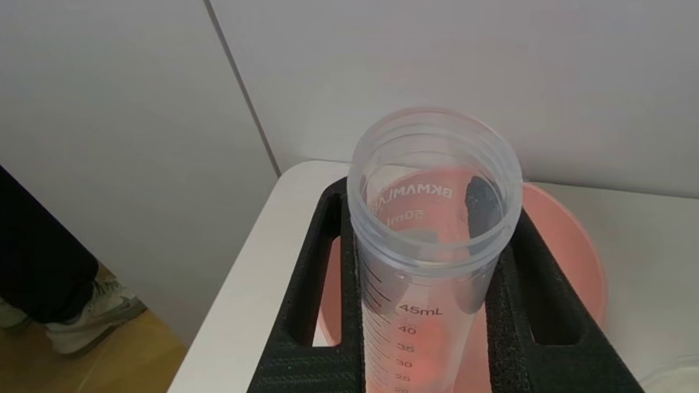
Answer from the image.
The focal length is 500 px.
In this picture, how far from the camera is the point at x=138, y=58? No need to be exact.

It's 16 in away.

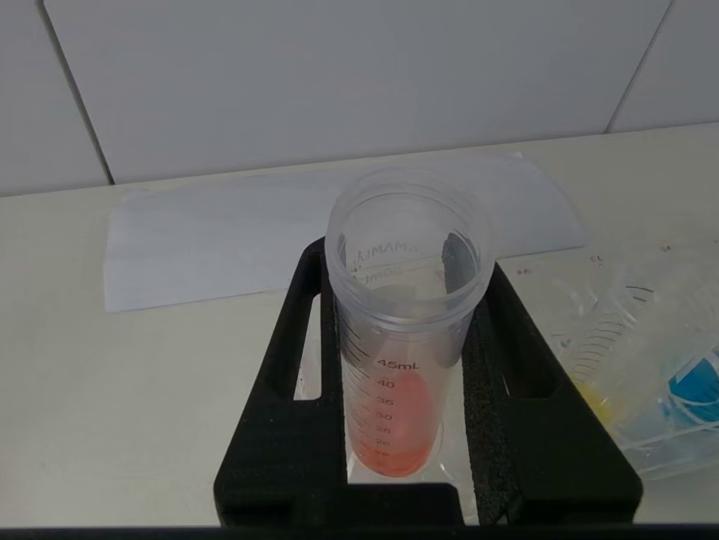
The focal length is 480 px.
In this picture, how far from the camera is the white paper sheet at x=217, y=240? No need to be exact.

It's 12 in away.

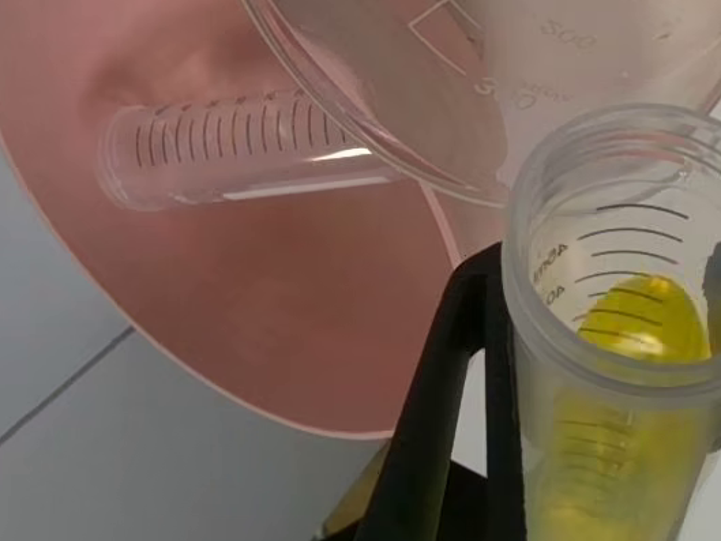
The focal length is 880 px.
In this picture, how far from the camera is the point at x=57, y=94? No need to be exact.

It's 11 in away.

